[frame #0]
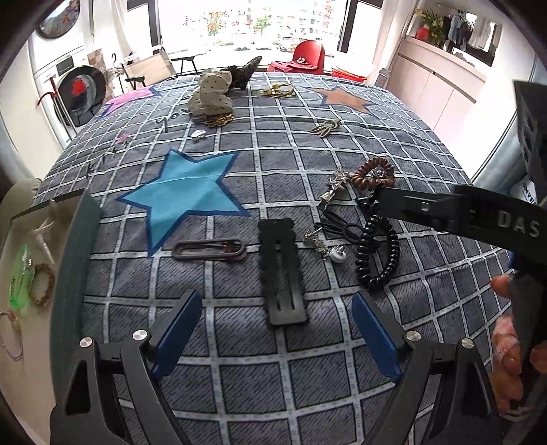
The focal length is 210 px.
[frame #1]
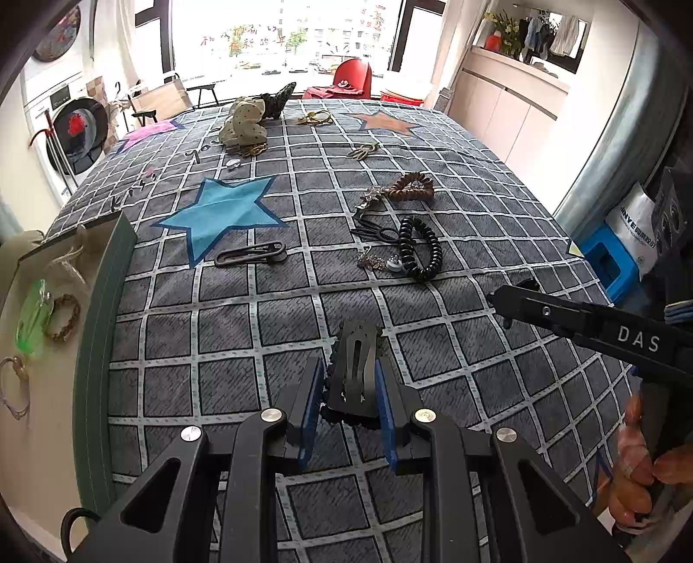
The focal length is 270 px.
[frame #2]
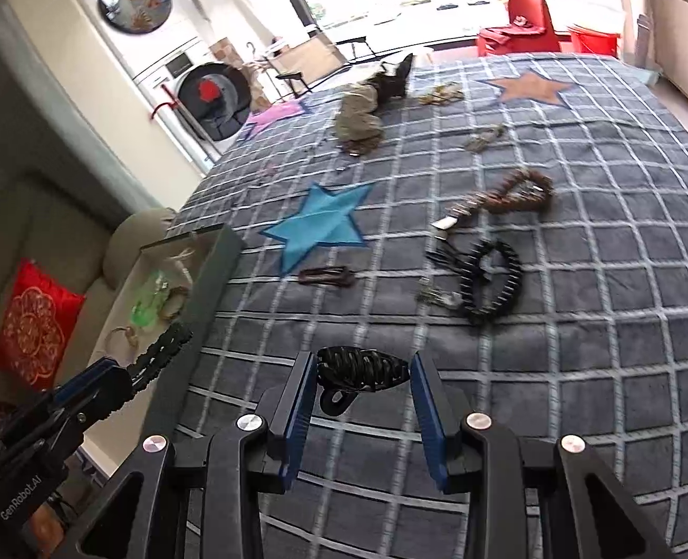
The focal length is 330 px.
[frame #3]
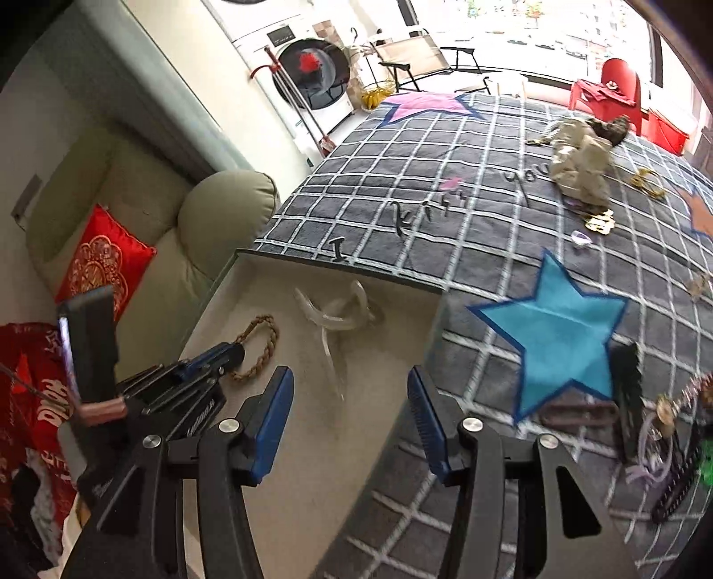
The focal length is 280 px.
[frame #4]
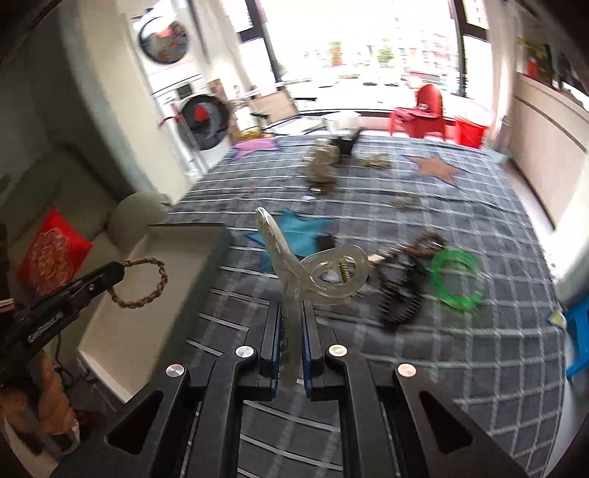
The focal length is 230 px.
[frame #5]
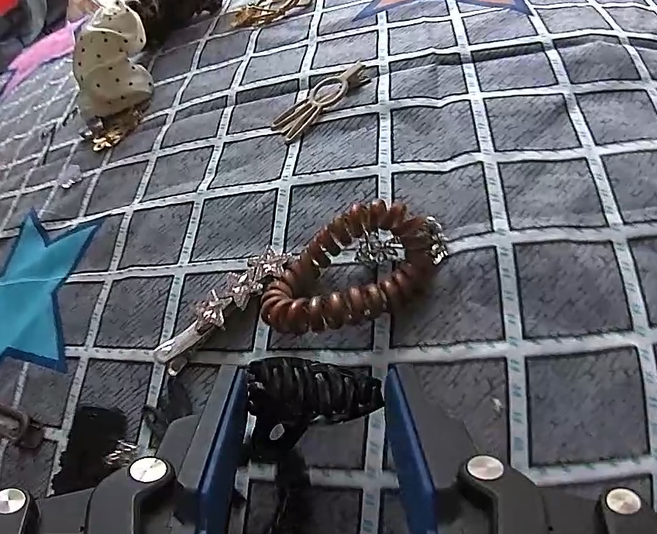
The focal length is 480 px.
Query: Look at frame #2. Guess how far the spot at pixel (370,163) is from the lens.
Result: approximately 346 millimetres
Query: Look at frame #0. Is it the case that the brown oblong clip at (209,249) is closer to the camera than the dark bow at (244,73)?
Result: yes
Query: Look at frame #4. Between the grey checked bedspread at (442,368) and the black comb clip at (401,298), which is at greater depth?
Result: the black comb clip
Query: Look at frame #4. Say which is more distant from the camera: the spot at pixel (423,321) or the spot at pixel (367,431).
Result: the spot at pixel (423,321)
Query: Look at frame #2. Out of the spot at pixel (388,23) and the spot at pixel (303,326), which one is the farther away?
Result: the spot at pixel (388,23)
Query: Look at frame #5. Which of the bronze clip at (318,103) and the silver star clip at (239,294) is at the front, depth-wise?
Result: the silver star clip
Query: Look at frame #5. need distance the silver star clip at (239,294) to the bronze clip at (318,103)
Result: approximately 107 millimetres
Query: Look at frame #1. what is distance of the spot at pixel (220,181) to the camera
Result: approximately 248 millimetres
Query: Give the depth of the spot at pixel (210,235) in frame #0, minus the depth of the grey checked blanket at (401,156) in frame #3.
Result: -139 millimetres
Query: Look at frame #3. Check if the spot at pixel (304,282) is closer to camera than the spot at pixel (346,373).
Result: no
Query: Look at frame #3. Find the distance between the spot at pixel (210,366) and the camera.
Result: approximately 186 millimetres
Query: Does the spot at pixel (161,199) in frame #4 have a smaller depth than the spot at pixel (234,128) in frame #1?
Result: no
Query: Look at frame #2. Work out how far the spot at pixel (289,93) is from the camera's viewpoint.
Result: approximately 1960 millimetres
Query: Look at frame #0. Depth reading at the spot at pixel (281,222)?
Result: approximately 162 millimetres
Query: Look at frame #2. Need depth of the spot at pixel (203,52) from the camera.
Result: approximately 1483 millimetres
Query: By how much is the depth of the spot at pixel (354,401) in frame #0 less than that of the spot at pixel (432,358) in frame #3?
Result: 76 millimetres
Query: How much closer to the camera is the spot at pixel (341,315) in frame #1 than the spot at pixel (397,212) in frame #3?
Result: 72 millimetres
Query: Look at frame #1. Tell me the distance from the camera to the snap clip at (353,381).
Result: approximately 122 millimetres
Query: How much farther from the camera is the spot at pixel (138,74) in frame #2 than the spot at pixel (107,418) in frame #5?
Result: 991 millimetres
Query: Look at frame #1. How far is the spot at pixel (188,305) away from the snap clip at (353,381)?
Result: approximately 128 millimetres
